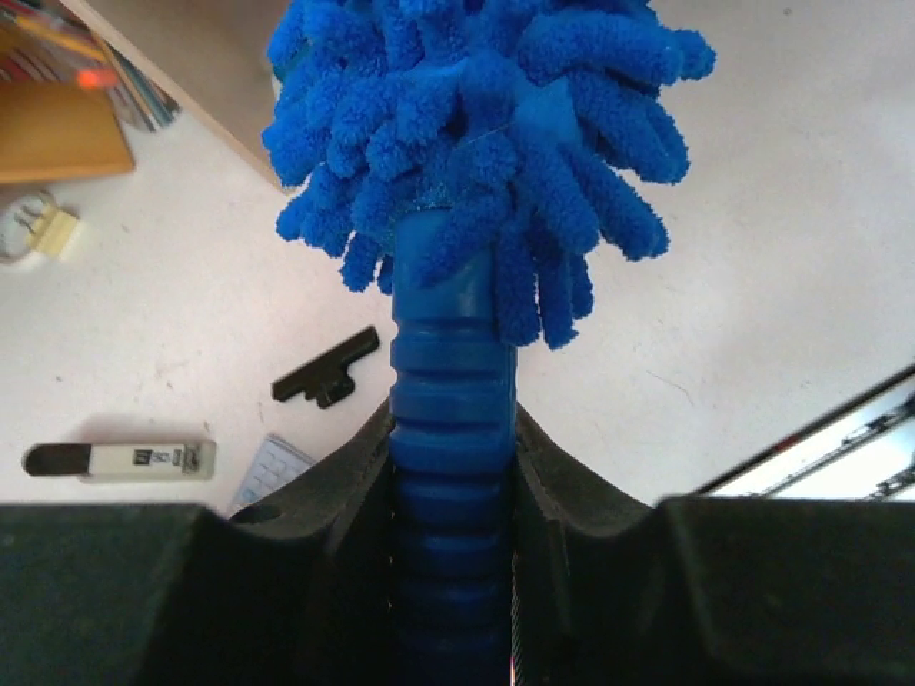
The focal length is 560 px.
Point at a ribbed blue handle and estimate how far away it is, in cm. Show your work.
Location: (452, 393)
Endpoints: (390, 447), (513, 450)
Size in pixels = √((513 − 390)² + (450 − 447)²) = 123 px
Actual size ≈ 2.4 cm
Depth = focal length × actual size / size in pixels = 560 × 2.4 / 123 = 10.9 cm
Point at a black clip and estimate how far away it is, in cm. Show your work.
Location: (322, 379)
Endpoints: (320, 356), (344, 397)
Size in pixels = √((344 − 320)² + (397 − 356)²) = 48 px
Actual size ≈ 4.0 cm
Depth = focal length × actual size / size in pixels = 560 × 4.0 / 48 = 46.7 cm
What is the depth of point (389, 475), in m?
0.11
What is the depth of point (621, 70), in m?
0.10
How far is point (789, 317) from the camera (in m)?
0.36
